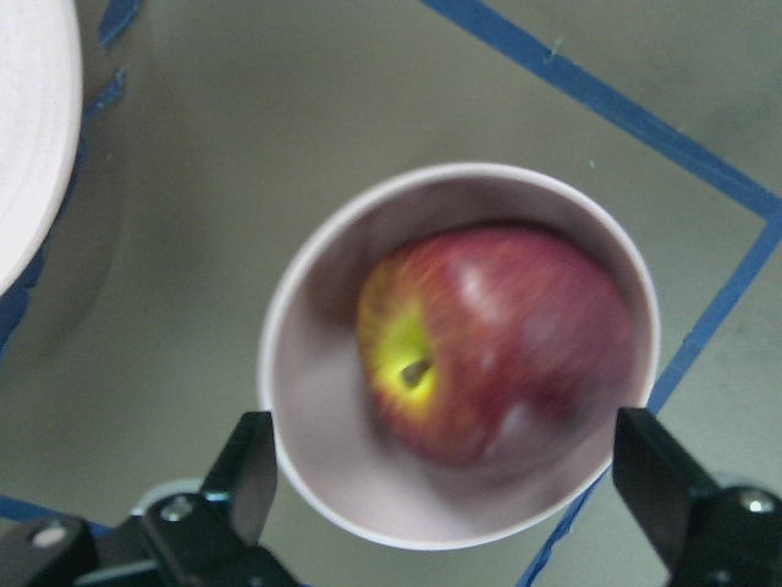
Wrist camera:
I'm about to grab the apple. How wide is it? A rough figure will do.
8 centimeters.
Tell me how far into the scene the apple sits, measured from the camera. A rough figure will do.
15 centimeters.
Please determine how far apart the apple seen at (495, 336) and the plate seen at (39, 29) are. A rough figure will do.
15 centimeters.
